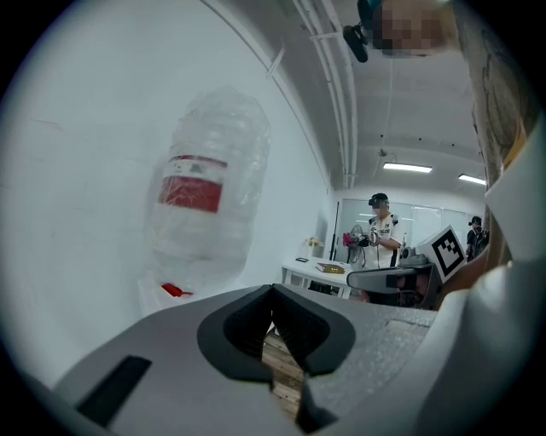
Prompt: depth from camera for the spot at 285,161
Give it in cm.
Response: 97.3 centimeters

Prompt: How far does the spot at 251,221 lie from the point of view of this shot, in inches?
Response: 12.6 inches

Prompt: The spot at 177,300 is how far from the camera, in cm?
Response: 21.4 centimeters

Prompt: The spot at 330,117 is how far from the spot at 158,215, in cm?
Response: 294.1 centimeters

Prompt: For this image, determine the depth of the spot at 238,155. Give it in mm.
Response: 243 millimeters

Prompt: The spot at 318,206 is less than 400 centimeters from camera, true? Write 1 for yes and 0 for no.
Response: 1

